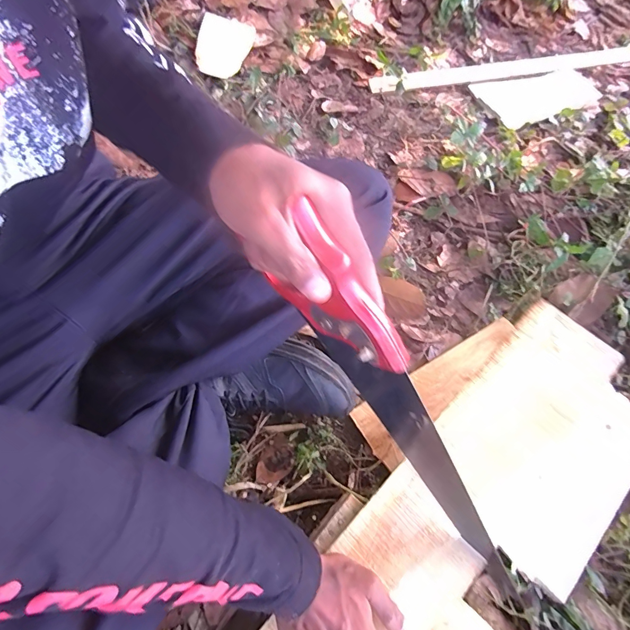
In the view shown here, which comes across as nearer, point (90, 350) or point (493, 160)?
point (90, 350)

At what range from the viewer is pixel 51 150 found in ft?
0.892

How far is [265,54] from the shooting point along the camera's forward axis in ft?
3.098

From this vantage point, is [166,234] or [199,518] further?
[166,234]

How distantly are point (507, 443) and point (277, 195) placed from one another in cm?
39.2

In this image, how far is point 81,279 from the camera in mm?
413

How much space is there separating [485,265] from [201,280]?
497mm

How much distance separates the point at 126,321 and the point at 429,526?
39.3cm

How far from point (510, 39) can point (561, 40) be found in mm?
141

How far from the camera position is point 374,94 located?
90.5cm

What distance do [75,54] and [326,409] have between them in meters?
0.406

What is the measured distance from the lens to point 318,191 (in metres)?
0.229

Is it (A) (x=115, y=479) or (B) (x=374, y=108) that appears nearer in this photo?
(A) (x=115, y=479)

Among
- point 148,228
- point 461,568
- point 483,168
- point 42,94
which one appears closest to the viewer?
point 42,94

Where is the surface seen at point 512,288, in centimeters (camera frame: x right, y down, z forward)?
(32.8, -4.4, 64.5)

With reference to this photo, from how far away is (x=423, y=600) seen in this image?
377 mm

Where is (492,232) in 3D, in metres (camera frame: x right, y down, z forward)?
(0.333, -0.156, 0.728)

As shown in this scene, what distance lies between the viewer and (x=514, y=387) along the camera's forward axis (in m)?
0.469

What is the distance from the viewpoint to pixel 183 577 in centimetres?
25.5

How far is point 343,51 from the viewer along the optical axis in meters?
0.961

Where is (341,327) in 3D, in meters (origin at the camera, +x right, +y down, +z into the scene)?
(0.018, 0.009, 0.271)

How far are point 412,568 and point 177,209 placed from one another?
18.21 inches

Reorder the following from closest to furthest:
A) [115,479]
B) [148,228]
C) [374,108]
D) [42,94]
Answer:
[115,479] → [42,94] → [148,228] → [374,108]
